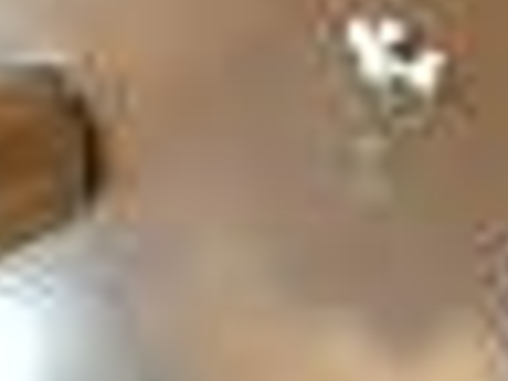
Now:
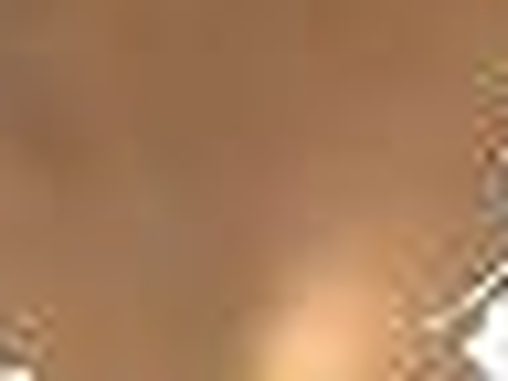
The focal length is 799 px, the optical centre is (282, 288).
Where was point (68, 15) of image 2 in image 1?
out of view
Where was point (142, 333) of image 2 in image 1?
out of view
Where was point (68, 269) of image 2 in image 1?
out of view
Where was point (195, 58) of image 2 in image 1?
out of view
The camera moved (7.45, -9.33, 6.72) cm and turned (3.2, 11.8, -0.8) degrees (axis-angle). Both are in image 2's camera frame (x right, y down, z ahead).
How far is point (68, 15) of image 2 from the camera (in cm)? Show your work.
In image 1: out of view, so can't triangulate
Depth by eye ≈ 17.3 cm
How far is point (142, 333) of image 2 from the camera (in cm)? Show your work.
In image 1: out of view, so can't triangulate
Depth by eye ≈ 20.2 cm
